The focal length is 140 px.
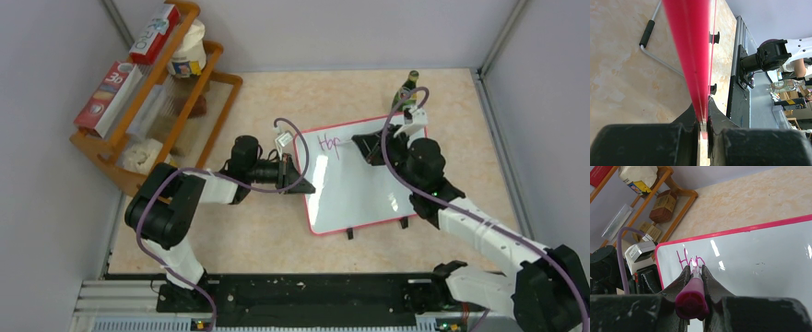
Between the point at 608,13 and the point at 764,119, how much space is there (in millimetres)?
616

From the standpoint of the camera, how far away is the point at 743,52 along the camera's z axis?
53.8cm

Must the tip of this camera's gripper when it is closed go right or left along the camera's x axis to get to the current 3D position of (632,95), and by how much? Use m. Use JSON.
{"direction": "left", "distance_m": 0.094}

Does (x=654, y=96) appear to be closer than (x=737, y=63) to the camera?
Yes

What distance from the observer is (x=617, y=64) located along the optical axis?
6.85 inches

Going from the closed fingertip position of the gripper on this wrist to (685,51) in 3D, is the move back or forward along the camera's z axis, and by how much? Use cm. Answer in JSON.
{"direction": "back", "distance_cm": 9.9}

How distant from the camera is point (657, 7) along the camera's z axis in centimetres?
25.0

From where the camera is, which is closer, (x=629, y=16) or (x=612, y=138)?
(x=612, y=138)

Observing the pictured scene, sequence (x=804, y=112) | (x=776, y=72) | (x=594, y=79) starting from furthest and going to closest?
(x=804, y=112)
(x=776, y=72)
(x=594, y=79)

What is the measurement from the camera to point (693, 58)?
5.3cm

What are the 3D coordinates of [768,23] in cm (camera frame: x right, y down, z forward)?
(32.4, -29.6, 66.2)

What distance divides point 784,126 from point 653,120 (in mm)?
769

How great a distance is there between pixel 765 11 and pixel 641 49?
2.078 ft

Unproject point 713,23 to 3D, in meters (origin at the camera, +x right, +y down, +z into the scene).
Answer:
(0.034, -0.184, 0.419)

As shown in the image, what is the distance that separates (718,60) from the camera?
15.45 inches

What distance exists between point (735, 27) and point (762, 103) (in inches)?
14.16

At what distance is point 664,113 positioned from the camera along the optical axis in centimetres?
21.1

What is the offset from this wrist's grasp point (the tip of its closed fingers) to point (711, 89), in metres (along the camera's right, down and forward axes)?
(0.018, -0.004, 0.146)

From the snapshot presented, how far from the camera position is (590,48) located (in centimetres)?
15.5

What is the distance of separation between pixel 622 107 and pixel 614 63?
0.057 metres

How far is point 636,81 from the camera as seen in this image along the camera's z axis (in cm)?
18.8

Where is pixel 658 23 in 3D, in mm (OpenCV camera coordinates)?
(-81, -109, 246)

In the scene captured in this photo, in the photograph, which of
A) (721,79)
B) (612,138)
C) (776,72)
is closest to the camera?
(612,138)

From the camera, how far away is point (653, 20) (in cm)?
23.9

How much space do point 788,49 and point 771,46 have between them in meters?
0.046

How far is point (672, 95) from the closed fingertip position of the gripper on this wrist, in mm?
98

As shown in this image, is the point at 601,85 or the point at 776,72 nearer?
the point at 601,85
